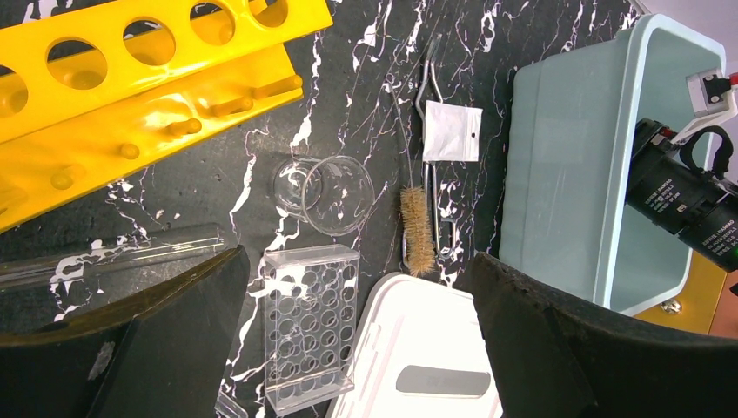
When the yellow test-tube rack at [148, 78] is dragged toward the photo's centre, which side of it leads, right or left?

Right

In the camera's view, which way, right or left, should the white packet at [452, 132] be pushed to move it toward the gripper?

Left

